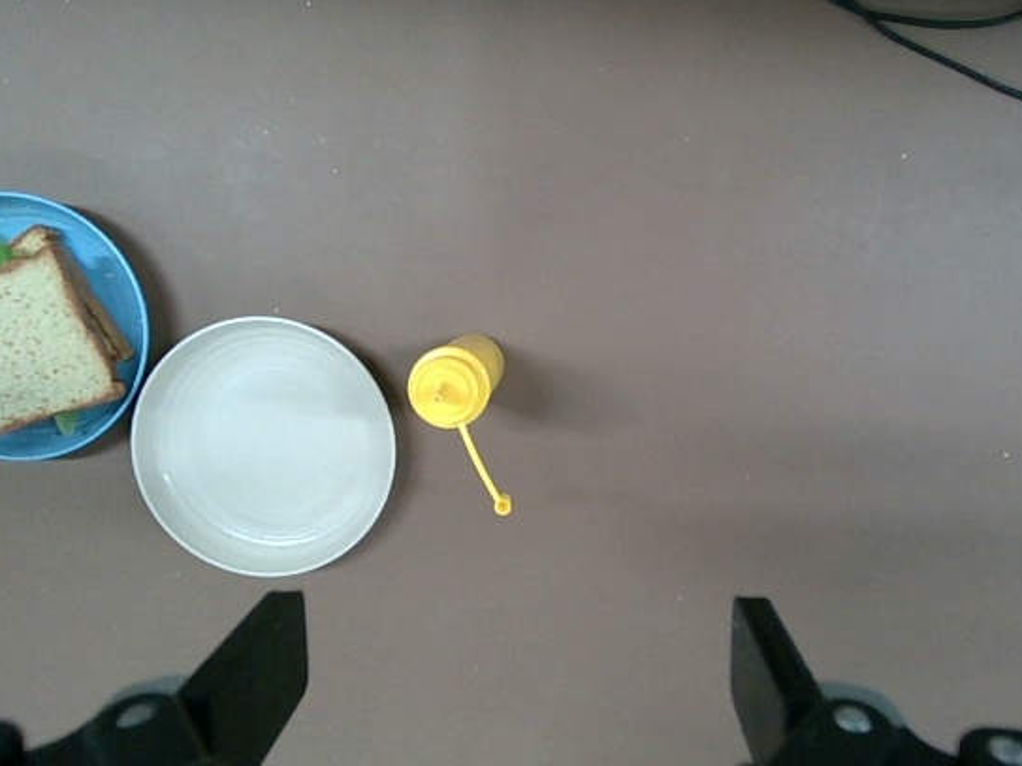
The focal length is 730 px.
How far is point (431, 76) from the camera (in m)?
0.543
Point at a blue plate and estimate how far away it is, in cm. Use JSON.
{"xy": [0, 213], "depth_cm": 52.9}
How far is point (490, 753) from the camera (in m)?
0.596
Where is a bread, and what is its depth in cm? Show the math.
Location: (44, 354)
Opposite edges: (9, 262), (54, 413)
Size in pixels = sqrt((54 - 9)^2 + (413 - 262)^2) = 158 px
Real size: about 11.1 cm
Distance from the camera = focal length * real size / size in pixels = 730 * 11.1 / 158 = 51.3 cm
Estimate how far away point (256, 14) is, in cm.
53.7
